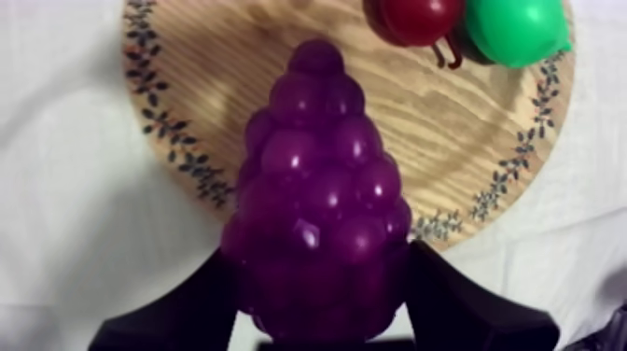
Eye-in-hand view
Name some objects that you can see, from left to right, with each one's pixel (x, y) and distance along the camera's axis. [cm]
round wooden board: [466, 142], 23.6 cm
green plastic toy fruit: [512, 34], 17.1 cm

